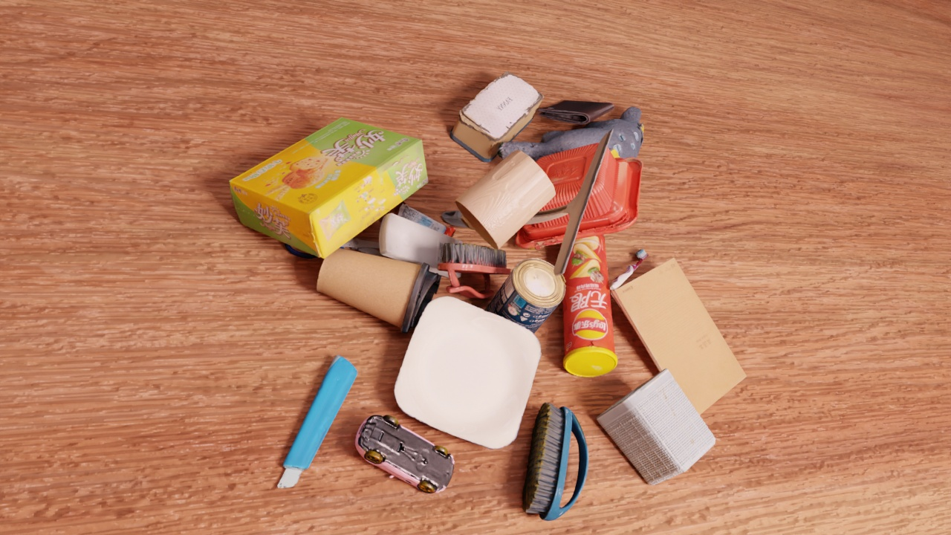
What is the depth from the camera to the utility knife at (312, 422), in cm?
77.5
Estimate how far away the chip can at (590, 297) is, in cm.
96.9
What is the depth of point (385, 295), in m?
0.817
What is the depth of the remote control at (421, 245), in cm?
91.7
